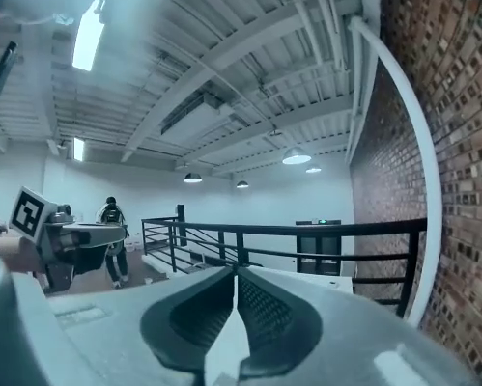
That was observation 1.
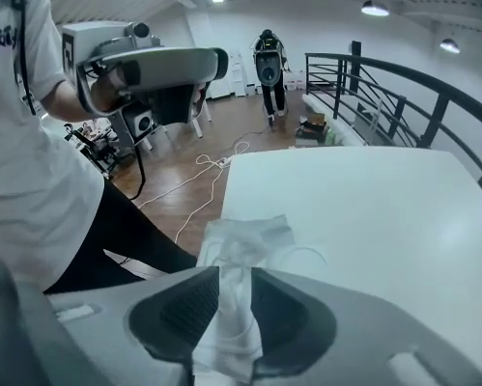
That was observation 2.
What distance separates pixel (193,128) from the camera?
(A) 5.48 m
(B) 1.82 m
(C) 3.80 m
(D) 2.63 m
(D)
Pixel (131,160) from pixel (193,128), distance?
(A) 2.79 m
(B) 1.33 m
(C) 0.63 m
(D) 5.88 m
(B)
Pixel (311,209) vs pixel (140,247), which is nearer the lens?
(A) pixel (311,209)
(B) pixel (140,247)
(A)
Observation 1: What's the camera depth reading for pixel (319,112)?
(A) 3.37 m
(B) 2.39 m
(B)
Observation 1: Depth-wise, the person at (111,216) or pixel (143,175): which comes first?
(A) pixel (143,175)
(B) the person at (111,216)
(B)
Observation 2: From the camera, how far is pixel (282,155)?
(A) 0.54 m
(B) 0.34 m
(B)
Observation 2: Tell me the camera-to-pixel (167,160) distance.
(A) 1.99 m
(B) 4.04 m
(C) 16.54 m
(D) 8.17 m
(A)
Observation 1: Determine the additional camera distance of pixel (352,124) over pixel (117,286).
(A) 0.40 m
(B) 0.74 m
(B)
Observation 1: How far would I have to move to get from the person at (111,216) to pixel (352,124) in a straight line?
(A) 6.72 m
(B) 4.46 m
(B)
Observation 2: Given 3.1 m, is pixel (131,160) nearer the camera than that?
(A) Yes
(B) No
(A)
